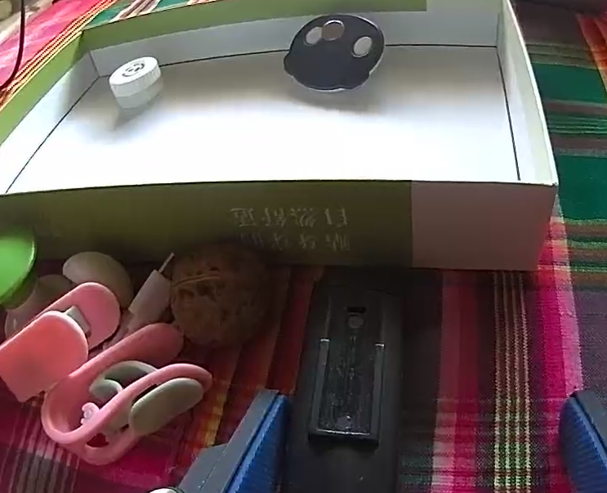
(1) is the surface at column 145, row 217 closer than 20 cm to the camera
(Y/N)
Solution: Y
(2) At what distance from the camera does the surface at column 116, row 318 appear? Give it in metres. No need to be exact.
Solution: about 0.14 m
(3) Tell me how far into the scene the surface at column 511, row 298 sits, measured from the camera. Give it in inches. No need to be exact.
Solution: about 5 in
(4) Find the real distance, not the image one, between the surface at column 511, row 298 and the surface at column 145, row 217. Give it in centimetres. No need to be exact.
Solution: about 11 cm
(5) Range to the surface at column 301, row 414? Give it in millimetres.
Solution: about 110 mm
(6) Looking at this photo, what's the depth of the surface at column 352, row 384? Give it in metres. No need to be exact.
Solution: about 0.11 m
